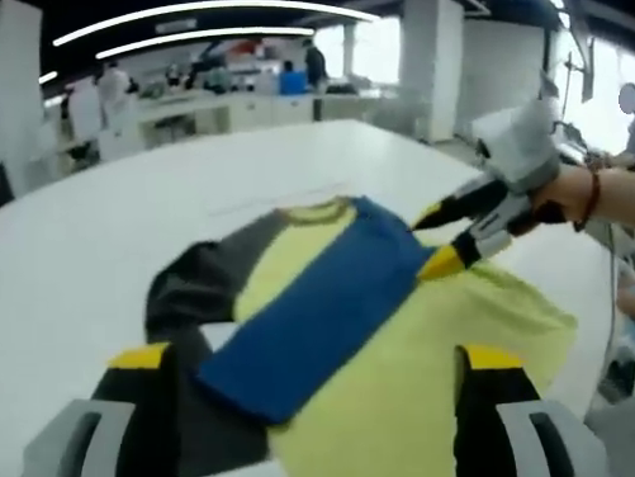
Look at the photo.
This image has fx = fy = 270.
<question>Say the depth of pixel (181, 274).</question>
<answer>28.6 cm</answer>
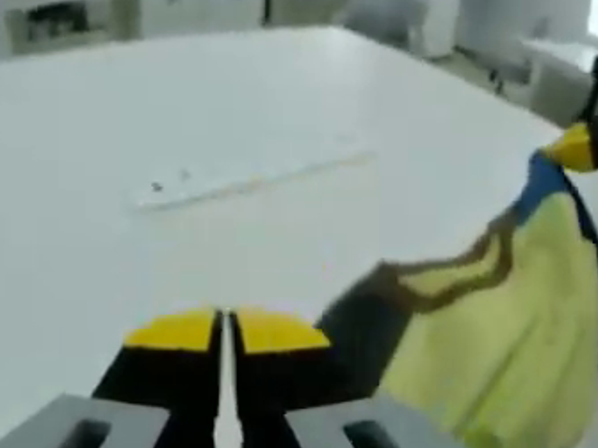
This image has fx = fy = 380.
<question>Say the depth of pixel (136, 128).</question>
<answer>40.2 cm</answer>
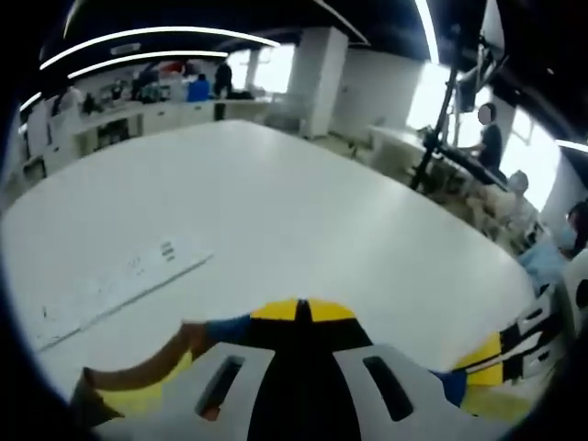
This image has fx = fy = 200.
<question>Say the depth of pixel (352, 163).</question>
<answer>49.1 cm</answer>
